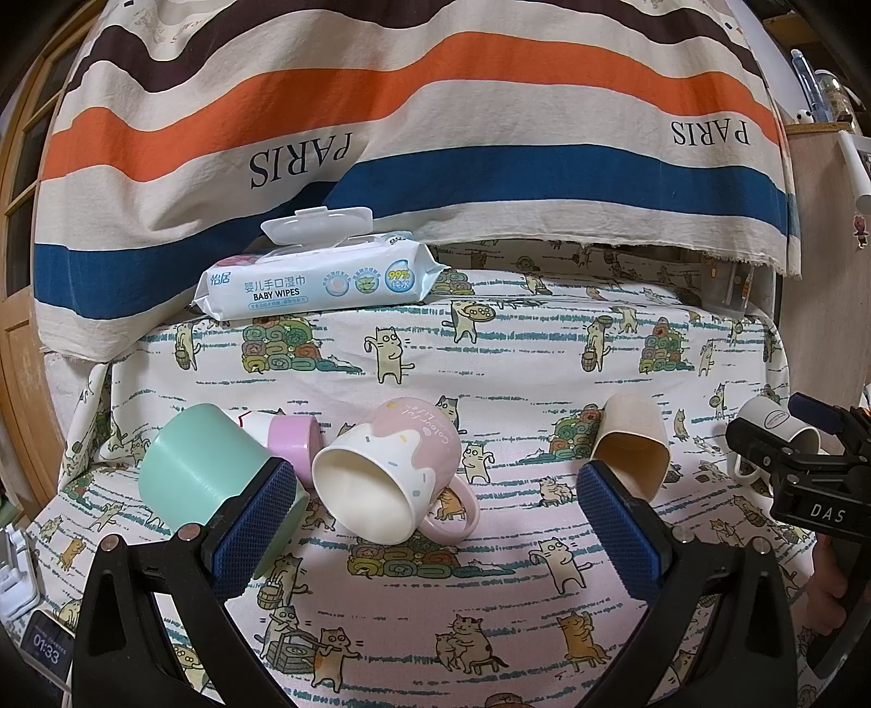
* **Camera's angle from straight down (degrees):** 74 degrees
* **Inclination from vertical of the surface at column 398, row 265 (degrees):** 3 degrees
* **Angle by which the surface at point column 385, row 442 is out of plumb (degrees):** 73 degrees
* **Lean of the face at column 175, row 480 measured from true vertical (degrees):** 30 degrees
